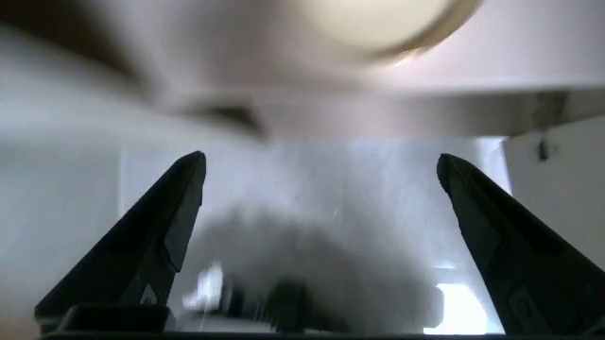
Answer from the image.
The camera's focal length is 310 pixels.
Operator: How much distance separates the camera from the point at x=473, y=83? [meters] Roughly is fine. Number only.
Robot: 0.23
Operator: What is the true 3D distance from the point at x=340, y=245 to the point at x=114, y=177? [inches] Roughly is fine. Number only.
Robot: 21
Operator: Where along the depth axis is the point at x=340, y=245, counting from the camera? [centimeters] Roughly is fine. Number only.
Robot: 65
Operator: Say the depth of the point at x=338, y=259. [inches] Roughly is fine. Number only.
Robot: 26
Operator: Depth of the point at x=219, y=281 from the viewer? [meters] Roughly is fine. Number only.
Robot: 0.71
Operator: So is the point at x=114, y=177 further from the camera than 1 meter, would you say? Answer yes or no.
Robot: no
